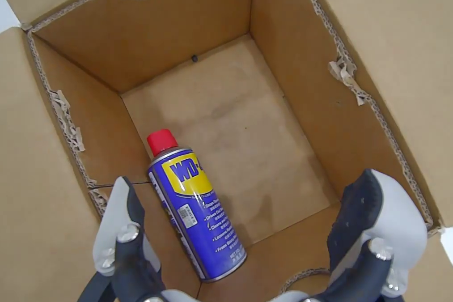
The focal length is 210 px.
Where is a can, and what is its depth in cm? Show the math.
Pixel: (194, 208)
Edges: (154, 132), (227, 275)
Apparent span = sqrt((227 - 154)^2 + (275 - 132)^2) = 161 px
Real span: about 19.5 cm
Depth = focal length * real span / apparent span = 210 * 19.5 / 161 = 25.4 cm
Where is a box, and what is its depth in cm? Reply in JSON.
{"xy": [214, 1], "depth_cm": 23.6}
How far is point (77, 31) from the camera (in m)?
0.189
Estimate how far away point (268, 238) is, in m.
0.305
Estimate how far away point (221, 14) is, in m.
0.260
